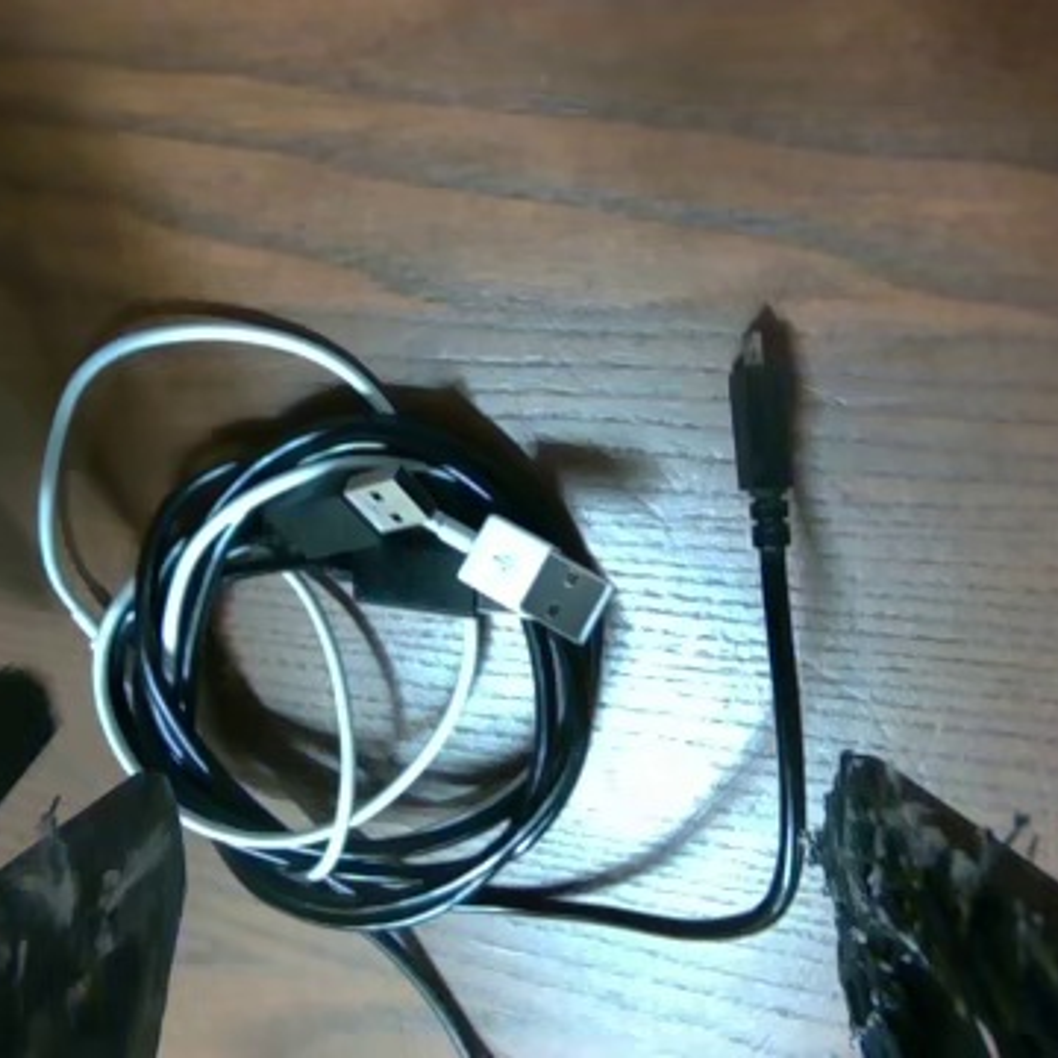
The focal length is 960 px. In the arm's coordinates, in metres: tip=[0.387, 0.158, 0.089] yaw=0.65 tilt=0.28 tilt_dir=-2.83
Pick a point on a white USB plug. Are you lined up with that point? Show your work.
White USB plug: pixel (515, 568)
Spot straight below the gripper: (622, 543)
Error right in the picture ≈ -0.017 m
Error up in the picture ≈ 0.001 m
Picture right, in the arm's axes = (cos(yaw), sin(yaw)) = (cos(0.65), sin(0.65)) = (0.796, 0.605)
Picture up, in the arm's axes = (-sin(yaw), cos(yaw)) = (-0.605, 0.796)
Move = error right × picture right + error up × picture up = -0.017 × (0.796, 0.605) + 0.001 × (-0.605, 0.796) = (-0.014, -0.009) m
Goal = tip + move = (0.387, 0.158) + (-0.014, -0.009) = (0.373, 0.149) m
Distance to move = √((-0.014)² + (-0.009)²) = 0.017 m
Lined up (within 0.02 m)? 0.017 < 0.02, so yes
